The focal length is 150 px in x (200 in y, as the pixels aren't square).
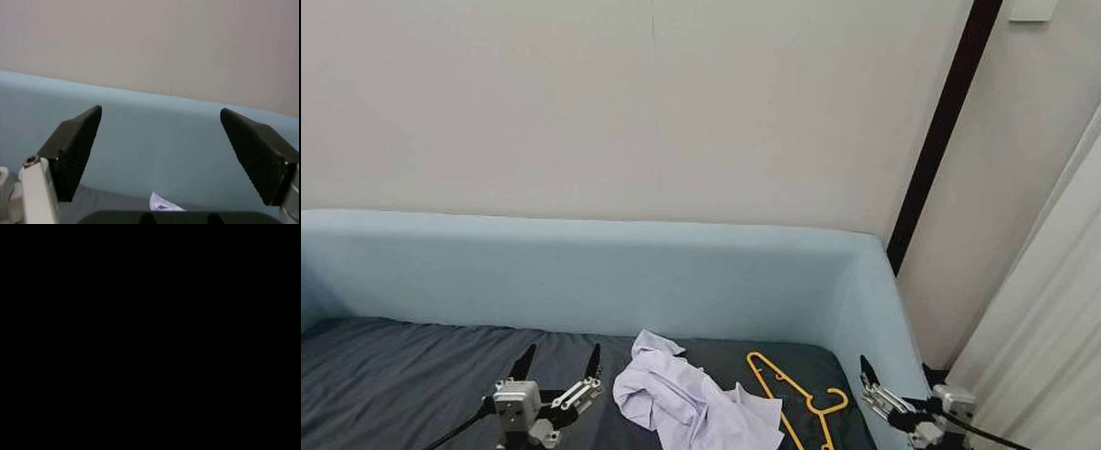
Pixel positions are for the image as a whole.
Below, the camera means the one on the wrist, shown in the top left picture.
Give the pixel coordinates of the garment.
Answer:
(161,204)

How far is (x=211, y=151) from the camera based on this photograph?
2.298ft

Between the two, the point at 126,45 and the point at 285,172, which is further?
the point at 126,45

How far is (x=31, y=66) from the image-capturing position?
0.711 metres

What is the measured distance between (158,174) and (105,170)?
0.260 m

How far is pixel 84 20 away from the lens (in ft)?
2.195

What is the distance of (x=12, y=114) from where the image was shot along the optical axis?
0.715 metres

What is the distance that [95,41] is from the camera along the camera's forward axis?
690 millimetres

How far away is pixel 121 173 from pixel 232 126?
0.696m

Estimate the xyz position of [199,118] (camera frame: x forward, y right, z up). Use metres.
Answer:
(0.674, 0.228, -0.018)

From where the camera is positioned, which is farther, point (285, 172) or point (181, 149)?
point (181, 149)

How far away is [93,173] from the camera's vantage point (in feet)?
2.436

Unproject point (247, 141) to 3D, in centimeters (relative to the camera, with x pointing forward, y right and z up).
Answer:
(9.5, 6.2, -1.3)

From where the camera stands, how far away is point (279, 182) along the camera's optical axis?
0.075m

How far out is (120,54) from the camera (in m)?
0.704

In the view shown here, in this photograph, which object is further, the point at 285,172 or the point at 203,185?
the point at 203,185

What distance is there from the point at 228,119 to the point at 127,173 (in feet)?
2.245

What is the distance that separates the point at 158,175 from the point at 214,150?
0.904 ft
